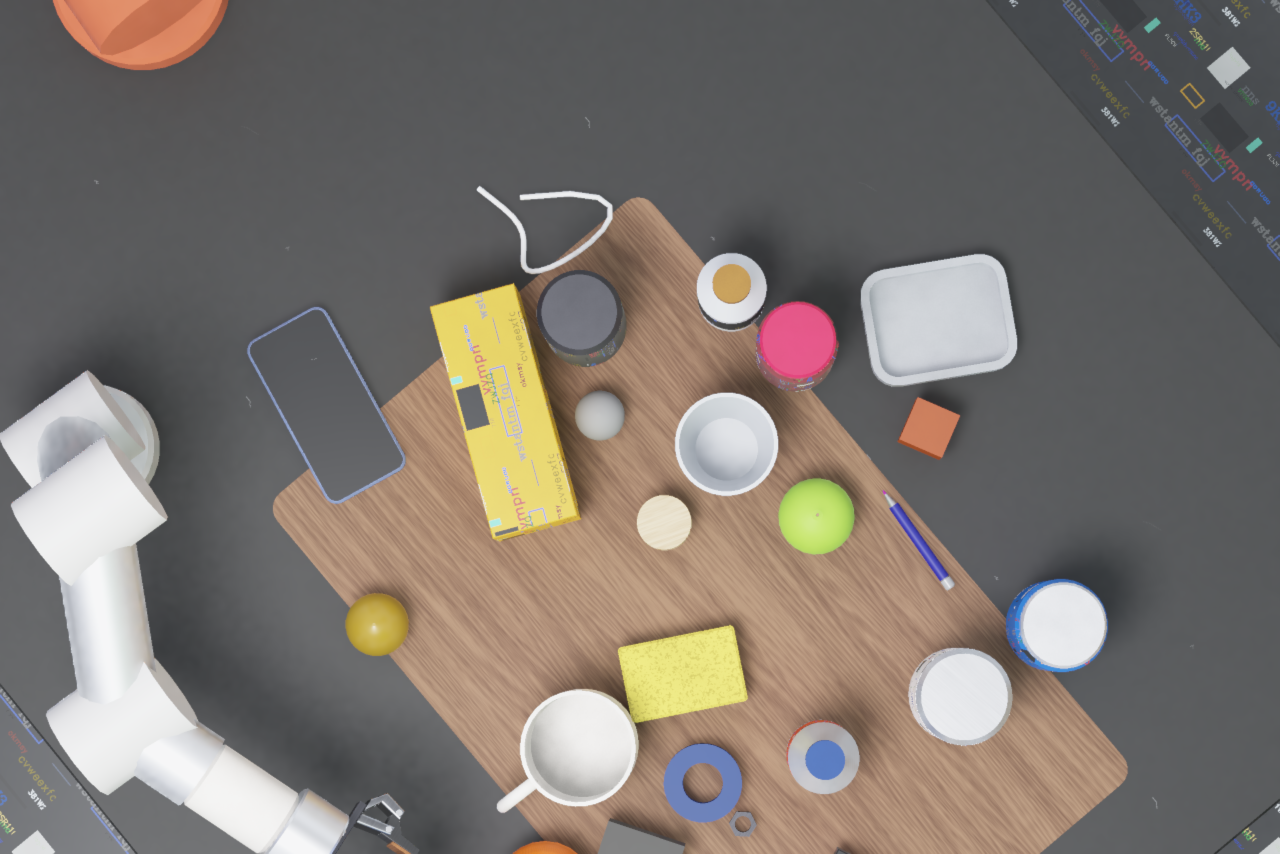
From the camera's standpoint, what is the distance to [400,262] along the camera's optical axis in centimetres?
274.8

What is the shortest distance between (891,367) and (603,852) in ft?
1.47

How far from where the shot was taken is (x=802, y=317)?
261.9cm

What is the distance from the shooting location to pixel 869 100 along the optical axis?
2747mm

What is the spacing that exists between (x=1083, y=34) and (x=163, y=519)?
1306mm

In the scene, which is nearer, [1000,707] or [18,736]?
[1000,707]

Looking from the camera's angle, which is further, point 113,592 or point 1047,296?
point 1047,296

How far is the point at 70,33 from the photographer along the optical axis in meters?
2.73

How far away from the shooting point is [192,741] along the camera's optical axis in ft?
8.21

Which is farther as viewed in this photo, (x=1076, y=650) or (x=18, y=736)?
(x=18, y=736)

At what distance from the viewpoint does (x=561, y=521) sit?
2678 mm

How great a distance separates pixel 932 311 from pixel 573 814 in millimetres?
494

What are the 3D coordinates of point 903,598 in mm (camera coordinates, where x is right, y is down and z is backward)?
(210, 137, -2721)

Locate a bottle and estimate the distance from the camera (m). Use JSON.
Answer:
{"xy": [822, 756], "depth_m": 2.580}

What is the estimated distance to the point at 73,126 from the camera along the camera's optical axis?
9.062ft

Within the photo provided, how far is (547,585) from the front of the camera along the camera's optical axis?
2.73 m

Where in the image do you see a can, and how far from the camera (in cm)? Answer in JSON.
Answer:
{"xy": [582, 318], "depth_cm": 261.9}

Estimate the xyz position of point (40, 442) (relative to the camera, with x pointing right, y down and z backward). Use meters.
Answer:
(-0.456, 0.012, -2.592)

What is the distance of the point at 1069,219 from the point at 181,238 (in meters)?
0.72
